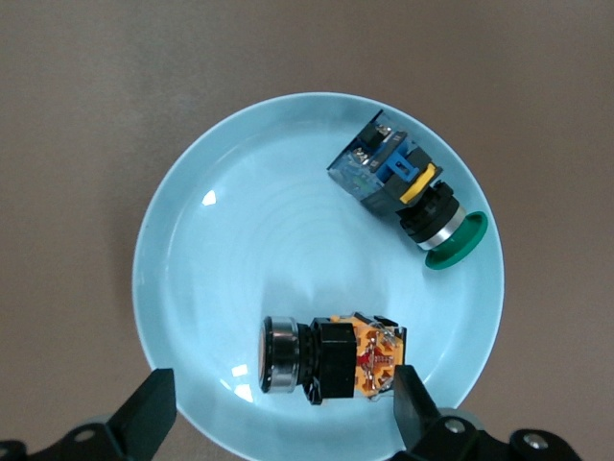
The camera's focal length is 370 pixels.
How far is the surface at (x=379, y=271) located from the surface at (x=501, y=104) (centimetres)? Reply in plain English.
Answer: Between the surface at (x=379, y=271) and the surface at (x=501, y=104), the distance is 12.9 cm.
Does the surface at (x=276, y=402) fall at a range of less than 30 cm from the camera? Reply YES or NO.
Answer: YES.
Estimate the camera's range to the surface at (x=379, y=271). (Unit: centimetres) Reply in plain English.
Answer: In this image, the depth of the surface at (x=379, y=271) is roughly 20.3 cm.
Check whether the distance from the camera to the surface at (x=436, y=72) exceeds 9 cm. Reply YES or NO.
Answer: YES.
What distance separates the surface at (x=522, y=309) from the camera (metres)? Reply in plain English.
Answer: From the viewpoint of this photo, the surface at (x=522, y=309) is 0.219 m away.
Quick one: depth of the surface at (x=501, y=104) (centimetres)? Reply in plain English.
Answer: The distance between the lens and the surface at (x=501, y=104) is 22.5 cm.
